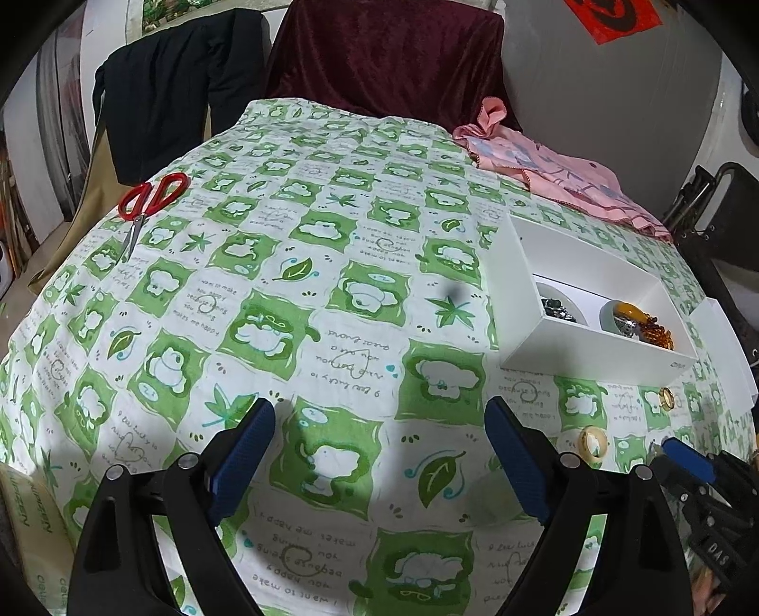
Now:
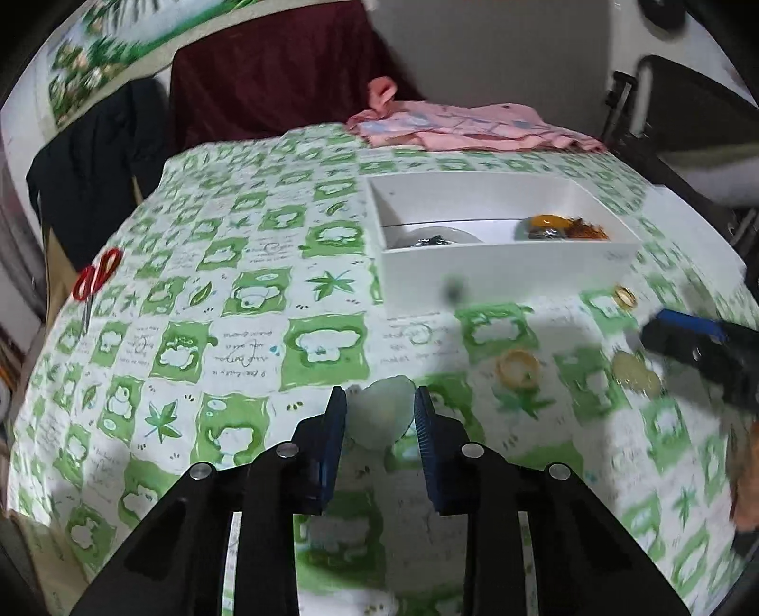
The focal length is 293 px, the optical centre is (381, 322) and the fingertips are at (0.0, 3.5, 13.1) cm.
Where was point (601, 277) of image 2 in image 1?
[658, 378]
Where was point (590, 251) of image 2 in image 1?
[664, 359]
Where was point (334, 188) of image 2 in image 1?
[447, 200]
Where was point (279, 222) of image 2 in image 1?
[391, 217]
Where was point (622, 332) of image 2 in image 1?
[659, 429]
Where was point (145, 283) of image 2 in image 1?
[219, 228]
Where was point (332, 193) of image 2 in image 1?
[445, 205]
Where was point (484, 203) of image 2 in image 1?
[585, 274]
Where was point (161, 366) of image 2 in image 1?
[236, 342]
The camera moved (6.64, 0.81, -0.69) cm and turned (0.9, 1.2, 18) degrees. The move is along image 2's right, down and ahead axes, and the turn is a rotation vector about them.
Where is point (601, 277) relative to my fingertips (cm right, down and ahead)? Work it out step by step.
In image 1: (658, 378)
Lens distortion: too large to triangulate
Depth by eye ~ 15.8 cm
Right of the camera ~ 15.2 cm
Down from the camera ~ -3.1 cm
Offset = (right, down, depth) - fingertips = (15.2, -3.1, 15.8) - (0.0, 3.5, 13.1) = (15.2, -6.6, 2.7) cm
Between the fingers? no
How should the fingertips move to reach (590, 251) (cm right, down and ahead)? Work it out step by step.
In image 1: (664, 359)
Lens distortion: too large to triangulate
Depth by eye ~ 13.9 cm
Right of the camera ~ 12.6 cm
Down from the camera ~ -4.3 cm
Offset = (right, down, depth) - fingertips = (12.6, -4.3, 13.9) - (0.0, 3.5, 13.1) = (12.6, -7.8, 0.8) cm
Between the fingers? no
